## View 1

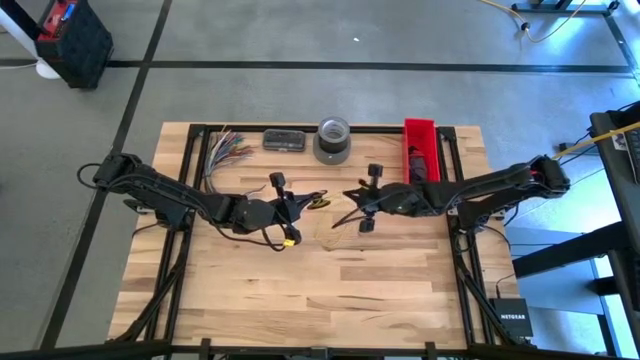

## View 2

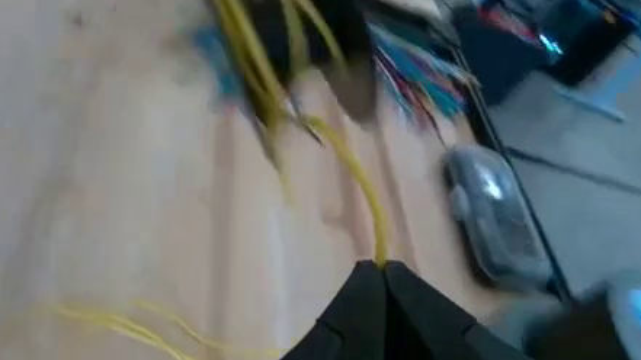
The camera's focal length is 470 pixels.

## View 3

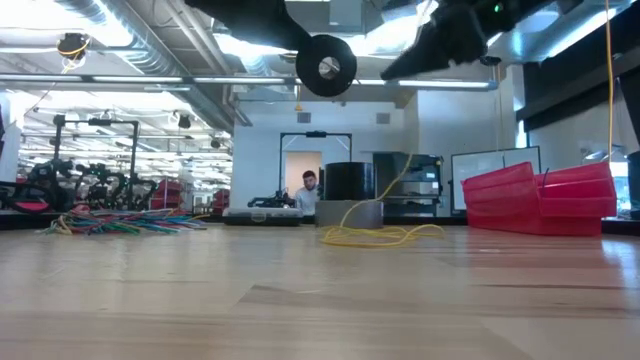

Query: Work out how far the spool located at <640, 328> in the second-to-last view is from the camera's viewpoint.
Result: ~26.7 cm
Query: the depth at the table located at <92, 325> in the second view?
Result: ~25.6 cm
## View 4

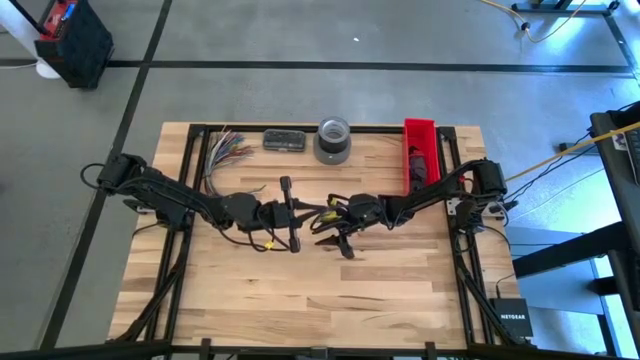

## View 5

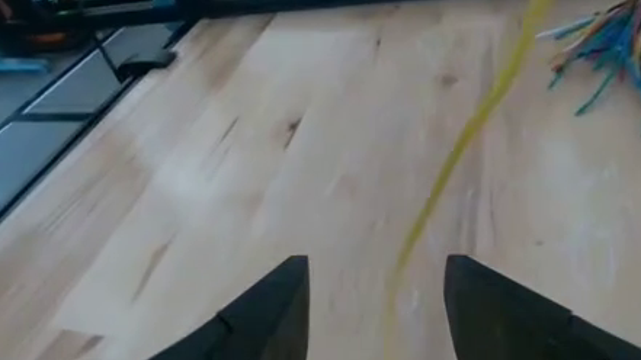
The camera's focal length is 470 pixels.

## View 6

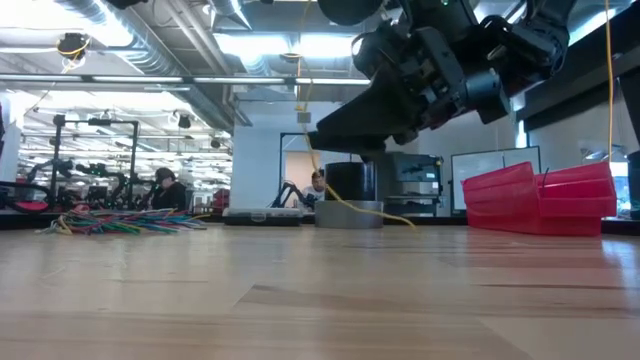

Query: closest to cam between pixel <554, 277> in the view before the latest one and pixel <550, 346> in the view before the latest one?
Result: pixel <550, 346> in the view before the latest one
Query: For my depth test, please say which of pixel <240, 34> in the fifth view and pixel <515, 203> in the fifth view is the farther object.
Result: pixel <240, 34> in the fifth view
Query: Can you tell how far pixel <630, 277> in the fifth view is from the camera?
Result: ~19.1 cm
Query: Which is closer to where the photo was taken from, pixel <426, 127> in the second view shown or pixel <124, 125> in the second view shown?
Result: pixel <124, 125> in the second view shown
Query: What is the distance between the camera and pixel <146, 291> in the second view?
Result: ~28.0 cm
